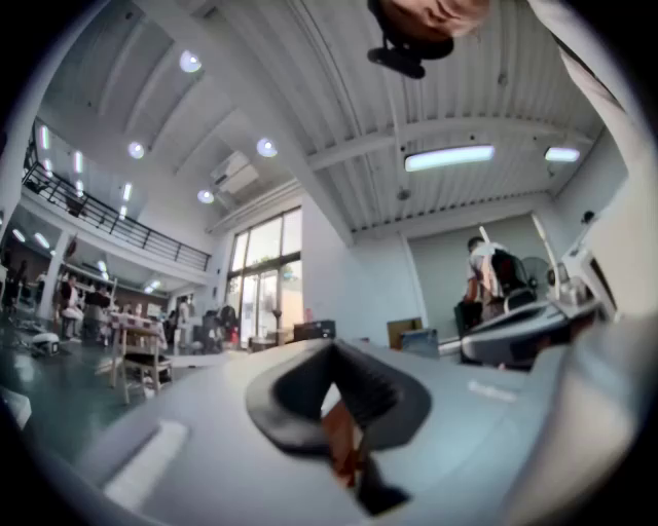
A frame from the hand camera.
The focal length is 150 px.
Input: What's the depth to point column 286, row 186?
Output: I'd say 14.3 feet.
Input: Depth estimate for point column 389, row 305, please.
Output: Point column 389, row 305 sits about 8.6 feet away.
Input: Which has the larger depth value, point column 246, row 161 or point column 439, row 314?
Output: Point column 246, row 161, by depth.
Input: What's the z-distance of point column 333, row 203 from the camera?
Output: Approximately 7.2 feet.
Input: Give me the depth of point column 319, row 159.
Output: Close to 5.0 feet.
